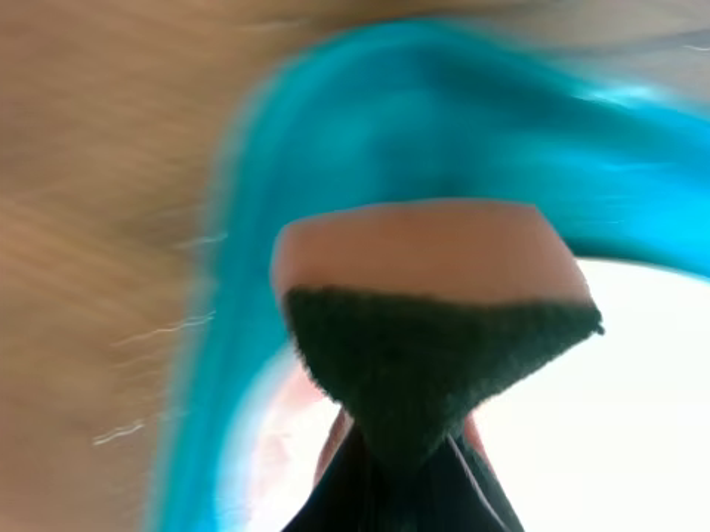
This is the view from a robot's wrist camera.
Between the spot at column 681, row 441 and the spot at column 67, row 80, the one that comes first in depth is the spot at column 681, row 441.
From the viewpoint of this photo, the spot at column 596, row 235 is 11.8 centimetres away.
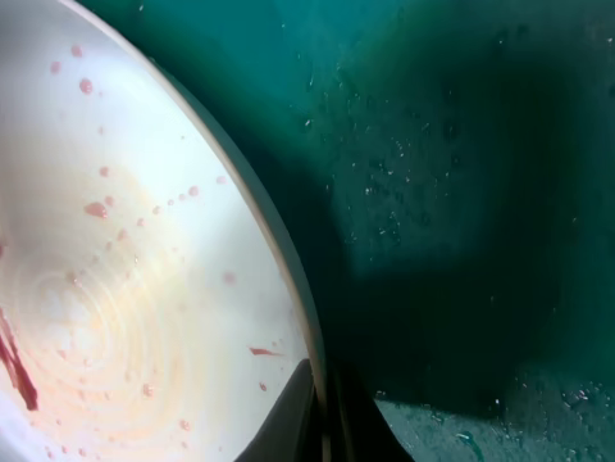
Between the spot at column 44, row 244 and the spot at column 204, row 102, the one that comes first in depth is the spot at column 204, row 102.
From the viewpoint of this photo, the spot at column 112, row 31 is 10.2 centimetres away.
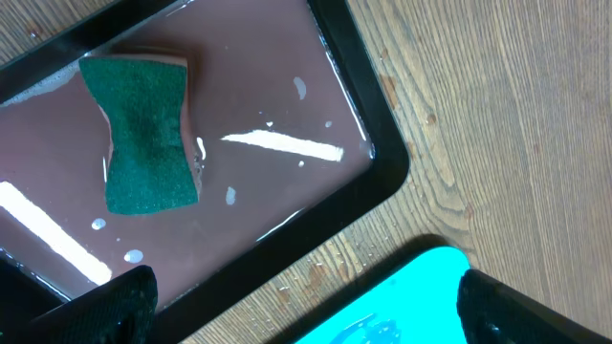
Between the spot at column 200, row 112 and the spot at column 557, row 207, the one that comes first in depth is the spot at column 200, row 112.
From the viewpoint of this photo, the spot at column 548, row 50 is 28.6 centimetres away.
